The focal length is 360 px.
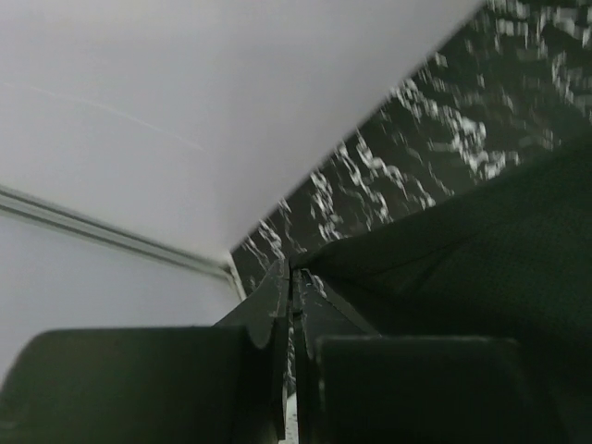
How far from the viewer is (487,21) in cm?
63.4

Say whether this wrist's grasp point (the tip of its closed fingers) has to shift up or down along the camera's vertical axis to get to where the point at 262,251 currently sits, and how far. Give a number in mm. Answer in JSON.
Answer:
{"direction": "down", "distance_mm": 36}

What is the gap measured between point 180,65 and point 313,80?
22.4 centimetres

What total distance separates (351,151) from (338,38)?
21.1cm

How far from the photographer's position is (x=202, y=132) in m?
0.61

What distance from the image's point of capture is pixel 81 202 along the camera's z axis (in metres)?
0.60

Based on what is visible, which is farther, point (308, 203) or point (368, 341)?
point (308, 203)

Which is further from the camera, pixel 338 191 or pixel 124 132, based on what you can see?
pixel 338 191

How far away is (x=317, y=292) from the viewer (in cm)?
10.8

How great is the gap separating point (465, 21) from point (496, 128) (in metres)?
0.25

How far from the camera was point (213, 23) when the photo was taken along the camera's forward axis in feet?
1.65

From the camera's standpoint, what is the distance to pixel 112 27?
45.8 centimetres

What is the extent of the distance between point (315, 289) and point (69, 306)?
0.52 meters

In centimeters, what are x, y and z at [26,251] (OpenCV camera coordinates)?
(-39.0, 3.7, 51.4)

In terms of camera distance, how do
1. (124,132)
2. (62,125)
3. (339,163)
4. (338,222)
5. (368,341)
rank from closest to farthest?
(368,341) < (62,125) < (124,132) < (338,222) < (339,163)

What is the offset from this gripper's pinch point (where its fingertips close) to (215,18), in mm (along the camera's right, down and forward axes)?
(-113, -308, 349)

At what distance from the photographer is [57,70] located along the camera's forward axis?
46.7 centimetres

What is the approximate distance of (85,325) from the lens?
1.657 ft

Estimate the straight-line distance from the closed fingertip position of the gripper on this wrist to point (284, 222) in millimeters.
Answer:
620

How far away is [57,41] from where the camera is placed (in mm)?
446

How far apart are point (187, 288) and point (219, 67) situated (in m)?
0.42

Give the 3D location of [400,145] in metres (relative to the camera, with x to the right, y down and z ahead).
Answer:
(0.187, -0.145, 0.657)

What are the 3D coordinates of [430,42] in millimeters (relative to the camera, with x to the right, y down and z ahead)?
(250, -344, 670)

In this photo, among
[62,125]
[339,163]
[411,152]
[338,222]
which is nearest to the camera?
[62,125]

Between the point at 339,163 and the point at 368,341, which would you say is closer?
the point at 368,341

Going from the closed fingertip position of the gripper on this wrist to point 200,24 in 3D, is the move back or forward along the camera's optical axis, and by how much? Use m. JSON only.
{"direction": "forward", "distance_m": 0.347}
